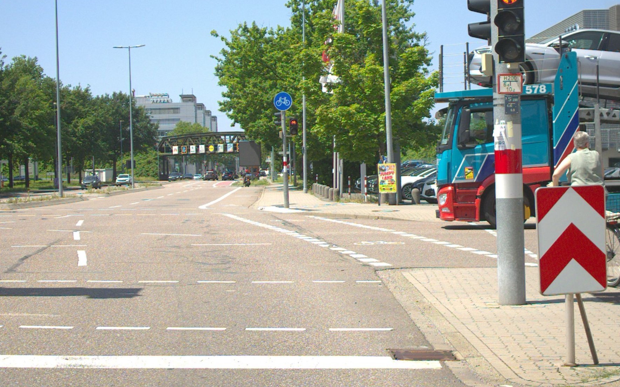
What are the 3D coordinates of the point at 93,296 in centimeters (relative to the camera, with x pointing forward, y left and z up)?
(1329, 240, -113)

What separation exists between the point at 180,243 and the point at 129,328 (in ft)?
36.4

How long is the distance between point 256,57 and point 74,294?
192 feet

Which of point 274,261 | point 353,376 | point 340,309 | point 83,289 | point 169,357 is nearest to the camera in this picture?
point 353,376

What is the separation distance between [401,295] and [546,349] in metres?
4.27

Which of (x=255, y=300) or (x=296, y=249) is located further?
(x=296, y=249)

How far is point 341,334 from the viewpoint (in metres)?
10.5

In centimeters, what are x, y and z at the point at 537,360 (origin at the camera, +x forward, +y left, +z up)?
(899, -170, -124)

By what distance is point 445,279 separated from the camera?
14.9 metres

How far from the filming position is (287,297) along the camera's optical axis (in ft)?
43.8

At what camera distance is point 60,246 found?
21.2 meters

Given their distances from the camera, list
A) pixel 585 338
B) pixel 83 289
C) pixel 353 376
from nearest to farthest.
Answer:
pixel 353 376 → pixel 585 338 → pixel 83 289

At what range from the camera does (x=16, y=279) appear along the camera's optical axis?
49.7ft

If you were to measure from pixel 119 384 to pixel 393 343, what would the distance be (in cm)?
270

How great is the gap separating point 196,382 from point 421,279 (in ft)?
23.4

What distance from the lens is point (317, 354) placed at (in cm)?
942

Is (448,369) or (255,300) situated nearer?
(448,369)

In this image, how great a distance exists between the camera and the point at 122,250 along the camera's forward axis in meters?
20.0

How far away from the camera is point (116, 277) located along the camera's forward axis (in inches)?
609

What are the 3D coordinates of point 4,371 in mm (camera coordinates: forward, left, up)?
(8693, 2207, -1275)

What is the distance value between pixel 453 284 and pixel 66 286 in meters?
4.63

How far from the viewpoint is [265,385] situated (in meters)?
8.21

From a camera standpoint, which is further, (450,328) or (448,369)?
(450,328)
